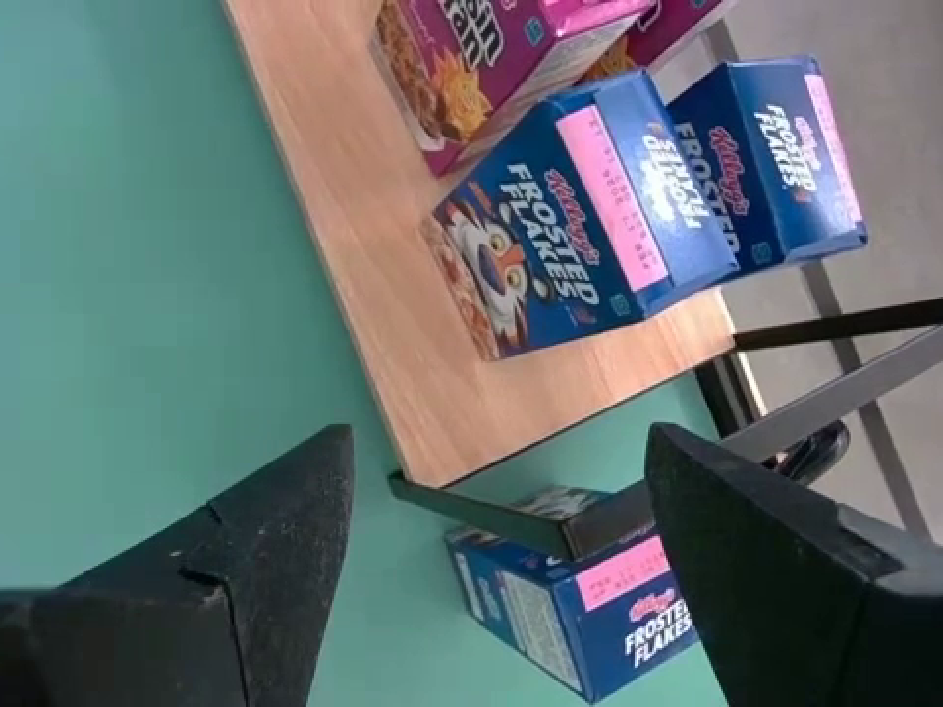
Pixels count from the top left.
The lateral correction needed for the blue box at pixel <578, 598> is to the right.
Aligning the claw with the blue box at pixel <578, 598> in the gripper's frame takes 0.031 m right and 0.106 m down.
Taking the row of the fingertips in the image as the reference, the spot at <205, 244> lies above it.
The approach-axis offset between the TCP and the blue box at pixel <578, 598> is 0.088 m.
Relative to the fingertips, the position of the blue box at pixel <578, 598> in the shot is lower.
